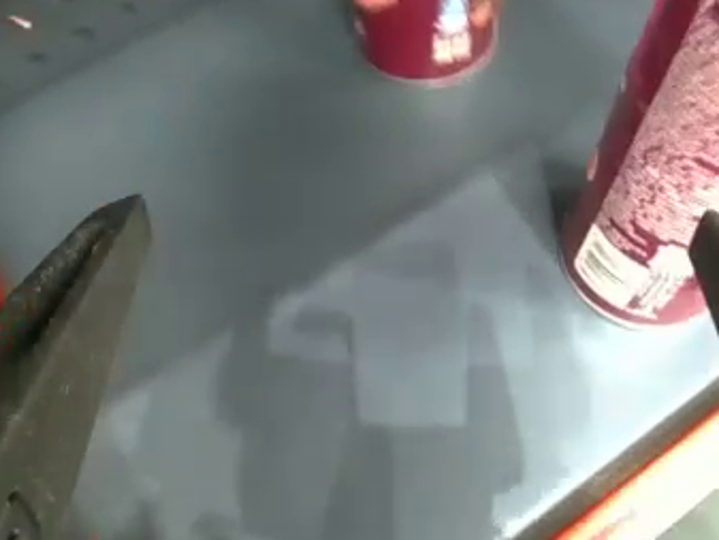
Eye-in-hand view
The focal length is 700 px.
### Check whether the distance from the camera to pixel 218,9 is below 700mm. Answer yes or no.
Yes

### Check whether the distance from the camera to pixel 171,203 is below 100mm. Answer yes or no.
No

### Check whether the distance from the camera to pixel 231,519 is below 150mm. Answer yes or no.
No

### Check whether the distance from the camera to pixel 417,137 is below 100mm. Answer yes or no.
No

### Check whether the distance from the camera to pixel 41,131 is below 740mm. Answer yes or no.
Yes

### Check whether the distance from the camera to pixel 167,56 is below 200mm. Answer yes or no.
No

